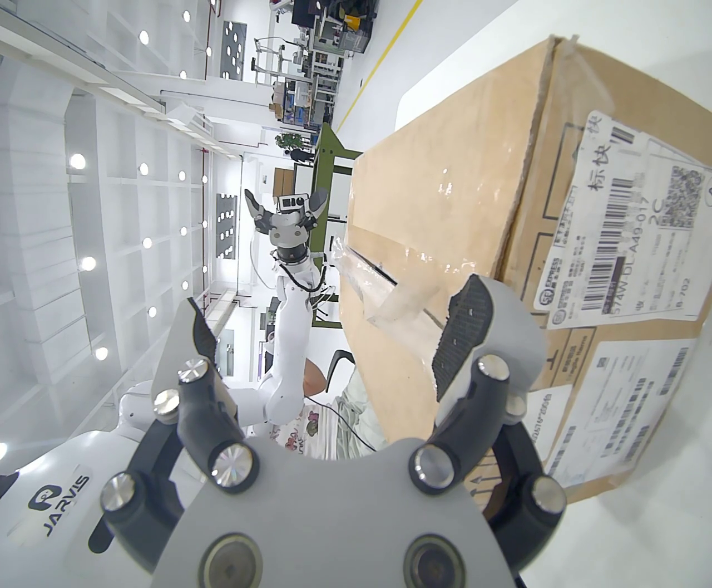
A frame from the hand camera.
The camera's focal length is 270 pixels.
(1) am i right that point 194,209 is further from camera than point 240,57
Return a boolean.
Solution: true
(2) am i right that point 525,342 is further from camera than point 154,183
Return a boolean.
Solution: false
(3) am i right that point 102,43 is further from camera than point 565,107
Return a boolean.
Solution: true
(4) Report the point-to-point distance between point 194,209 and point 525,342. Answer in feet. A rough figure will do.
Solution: 24ft
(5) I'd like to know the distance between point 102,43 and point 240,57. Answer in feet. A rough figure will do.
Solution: 8ft
